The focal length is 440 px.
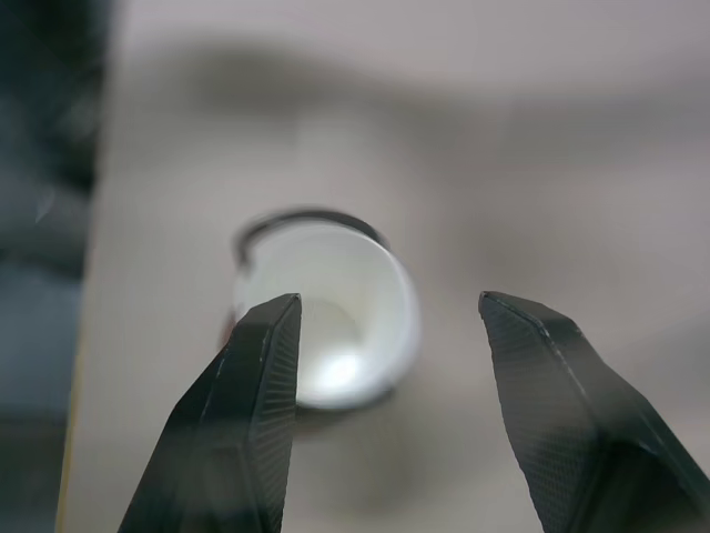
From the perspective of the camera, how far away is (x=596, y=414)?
6.0 cm

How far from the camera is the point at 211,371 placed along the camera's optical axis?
0.07 metres

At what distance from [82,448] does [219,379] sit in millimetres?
248

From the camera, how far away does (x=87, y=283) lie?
0.29m

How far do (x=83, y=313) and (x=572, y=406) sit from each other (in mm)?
296

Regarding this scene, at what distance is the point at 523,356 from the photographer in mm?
79

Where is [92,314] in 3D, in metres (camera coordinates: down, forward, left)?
(0.029, 0.279, 0.165)

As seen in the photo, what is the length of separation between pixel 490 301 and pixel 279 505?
0.190 ft

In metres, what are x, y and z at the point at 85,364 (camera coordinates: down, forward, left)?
(0.059, 0.270, 0.163)

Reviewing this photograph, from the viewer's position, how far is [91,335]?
0.28 meters

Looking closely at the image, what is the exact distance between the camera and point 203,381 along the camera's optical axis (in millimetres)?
67

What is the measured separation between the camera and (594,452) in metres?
0.06

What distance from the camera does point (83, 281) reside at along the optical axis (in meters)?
0.29

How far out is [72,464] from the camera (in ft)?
0.83

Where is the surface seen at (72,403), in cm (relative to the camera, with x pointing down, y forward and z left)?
(8.1, 26.2, 16.7)
